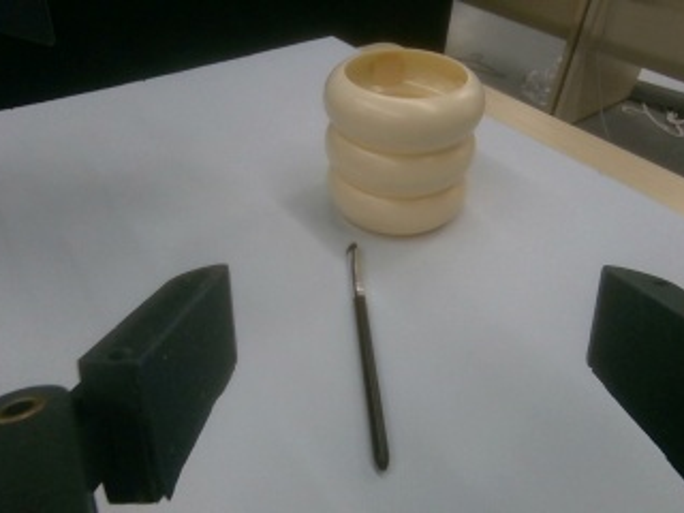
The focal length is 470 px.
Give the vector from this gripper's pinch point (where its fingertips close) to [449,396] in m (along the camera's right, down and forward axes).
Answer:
(0.041, 0.066, 0.126)

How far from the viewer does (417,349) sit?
0.259 meters

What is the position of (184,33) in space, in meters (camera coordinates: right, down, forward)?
(-0.262, -0.375, 0.792)

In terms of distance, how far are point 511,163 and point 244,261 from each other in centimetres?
24.6

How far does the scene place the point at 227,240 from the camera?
324 millimetres

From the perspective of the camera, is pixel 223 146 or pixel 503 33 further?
pixel 503 33

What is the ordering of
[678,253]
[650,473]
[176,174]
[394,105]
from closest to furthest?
1. [650,473]
2. [394,105]
3. [678,253]
4. [176,174]

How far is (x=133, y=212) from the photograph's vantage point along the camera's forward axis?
345 mm

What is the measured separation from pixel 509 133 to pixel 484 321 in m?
0.240

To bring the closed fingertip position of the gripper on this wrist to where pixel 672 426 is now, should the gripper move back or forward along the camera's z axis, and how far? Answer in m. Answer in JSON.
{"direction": "back", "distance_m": 0.039}

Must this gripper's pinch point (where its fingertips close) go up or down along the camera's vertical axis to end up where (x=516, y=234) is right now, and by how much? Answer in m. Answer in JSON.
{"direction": "up", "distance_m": 0.023}

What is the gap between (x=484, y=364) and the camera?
9.89 inches

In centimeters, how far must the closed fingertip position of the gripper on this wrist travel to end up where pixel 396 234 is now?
21.2

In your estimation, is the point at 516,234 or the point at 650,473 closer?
the point at 650,473

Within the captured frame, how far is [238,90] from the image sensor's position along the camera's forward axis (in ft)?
1.631

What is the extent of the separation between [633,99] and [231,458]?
8.087 ft

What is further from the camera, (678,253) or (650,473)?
(678,253)

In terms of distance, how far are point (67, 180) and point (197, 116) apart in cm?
13.4

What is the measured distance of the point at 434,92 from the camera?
1.080 ft

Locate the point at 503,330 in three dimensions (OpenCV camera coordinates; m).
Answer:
(0.095, 0.043, 0.268)

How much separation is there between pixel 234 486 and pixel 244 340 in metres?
0.078

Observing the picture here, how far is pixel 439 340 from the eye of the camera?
263 millimetres

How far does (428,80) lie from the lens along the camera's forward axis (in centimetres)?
32.8

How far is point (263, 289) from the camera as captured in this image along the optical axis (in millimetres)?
291

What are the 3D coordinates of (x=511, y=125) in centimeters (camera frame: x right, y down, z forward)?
(18.4, -14.2, 49.2)

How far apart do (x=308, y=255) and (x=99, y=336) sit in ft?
0.430

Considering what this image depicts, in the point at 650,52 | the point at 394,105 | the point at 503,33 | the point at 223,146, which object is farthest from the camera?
the point at 503,33
